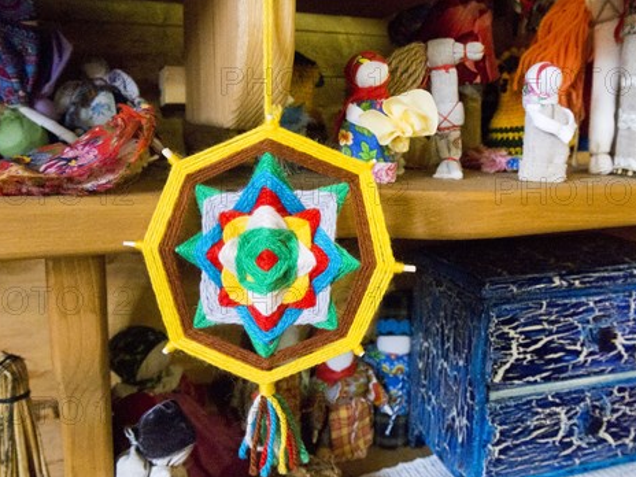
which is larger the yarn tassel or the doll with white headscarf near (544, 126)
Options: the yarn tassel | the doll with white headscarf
the doll with white headscarf
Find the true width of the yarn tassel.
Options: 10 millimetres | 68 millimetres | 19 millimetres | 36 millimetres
36 millimetres
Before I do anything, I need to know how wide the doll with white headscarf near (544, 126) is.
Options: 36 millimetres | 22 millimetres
36 millimetres
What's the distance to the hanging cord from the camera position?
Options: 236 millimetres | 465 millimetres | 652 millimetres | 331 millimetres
465 millimetres
